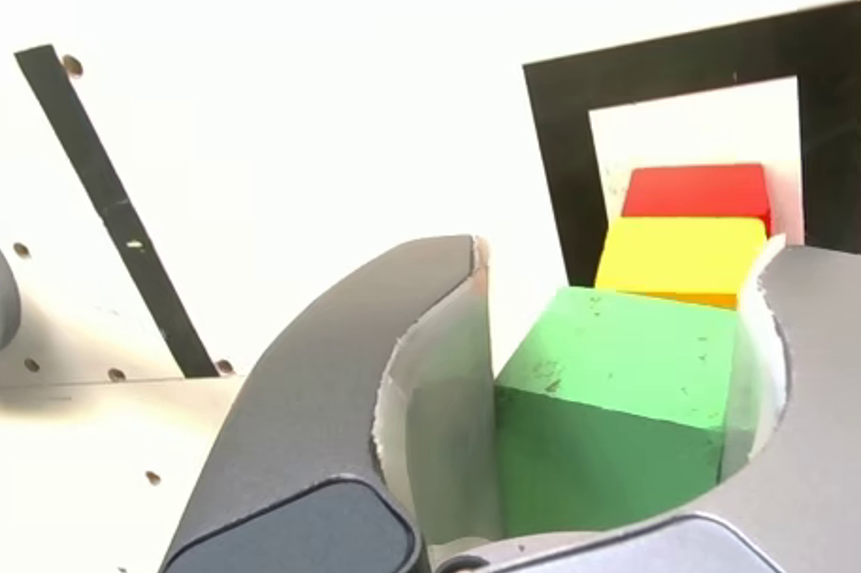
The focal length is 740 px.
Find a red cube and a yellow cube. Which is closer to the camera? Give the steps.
Red cube: at (701, 193), depth ~ 21.4 cm
Yellow cube: at (684, 259), depth ~ 18.2 cm
Depths: 18.2 < 21.4
Answer: yellow cube
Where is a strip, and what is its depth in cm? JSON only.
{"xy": [110, 206], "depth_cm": 30.1}
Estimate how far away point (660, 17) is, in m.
0.213
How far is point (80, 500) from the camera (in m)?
0.419
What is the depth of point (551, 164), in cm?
24.4
